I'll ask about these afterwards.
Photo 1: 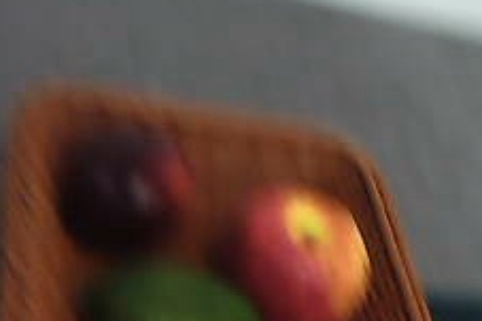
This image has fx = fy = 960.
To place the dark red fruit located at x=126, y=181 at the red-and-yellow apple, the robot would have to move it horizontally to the right in the image.
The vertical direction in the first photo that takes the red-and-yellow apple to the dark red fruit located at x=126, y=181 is up.
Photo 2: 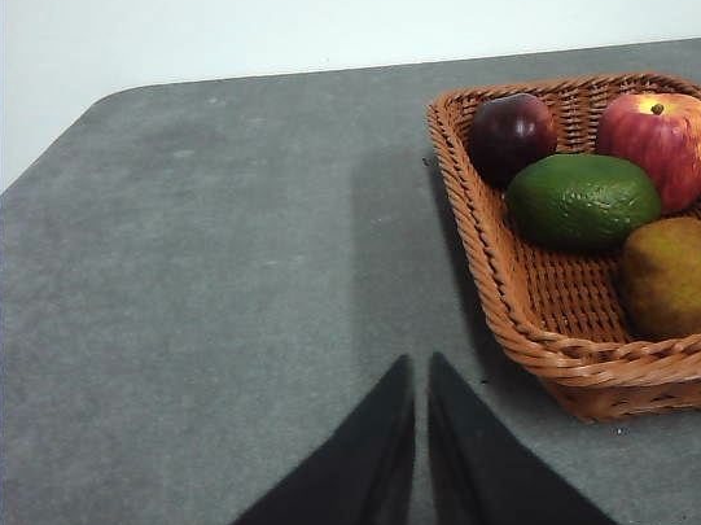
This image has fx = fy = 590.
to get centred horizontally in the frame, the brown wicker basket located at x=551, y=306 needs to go left.
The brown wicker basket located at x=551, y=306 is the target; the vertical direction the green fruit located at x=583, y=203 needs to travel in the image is down.
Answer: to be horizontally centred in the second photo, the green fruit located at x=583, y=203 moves left.
